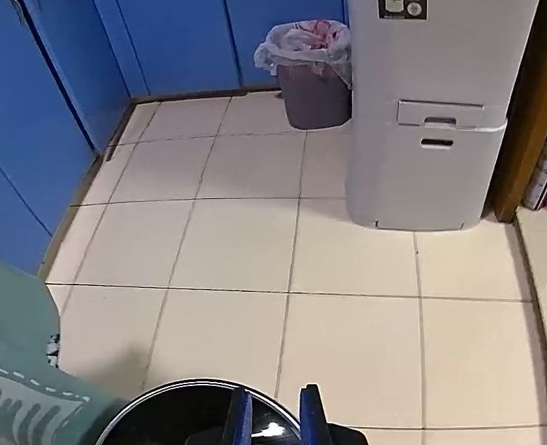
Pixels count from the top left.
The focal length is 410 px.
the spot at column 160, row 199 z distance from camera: 119.2cm
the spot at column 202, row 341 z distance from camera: 86.7cm
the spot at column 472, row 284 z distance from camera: 87.4cm
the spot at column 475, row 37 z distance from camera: 60.1cm
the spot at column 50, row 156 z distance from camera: 108.5cm
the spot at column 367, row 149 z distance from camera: 86.8cm
